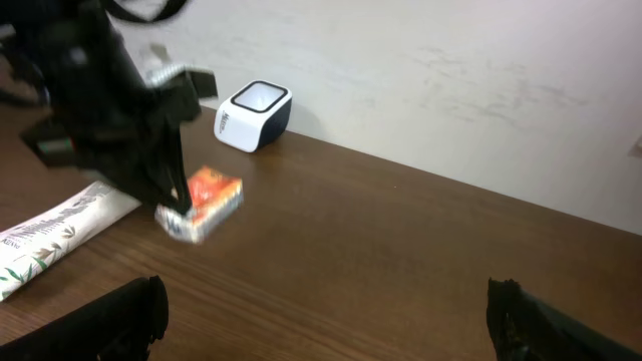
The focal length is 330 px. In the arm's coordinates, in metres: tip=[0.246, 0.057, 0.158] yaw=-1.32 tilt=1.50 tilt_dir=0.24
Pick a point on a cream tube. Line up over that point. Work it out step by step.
Cream tube: at (43, 239)
Where the gripper would land: below the picture
Error right in the picture: about -0.212 m
Error up in the picture: about 0.145 m
Picture right, in the arm's axes = (cos(yaw), sin(yaw)) = (cos(-1.32), sin(-1.32)) = (0.248, -0.969)
Picture up, in the arm's axes = (-sin(yaw), cos(yaw)) = (0.969, 0.248)
Move = error right * picture right + error up * picture up = -0.212 * (0.248, -0.969) + 0.145 * (0.969, 0.248) = (0.088, 0.241) m
New position = tip + move = (0.246, 0.057) + (0.088, 0.241) = (0.334, 0.298) m
Length of the move = sqrt(0.088^2 + 0.241^2) = 0.257 m
Lined up to begin with (within 0.02 m)? 0.257 >= 0.02, so no
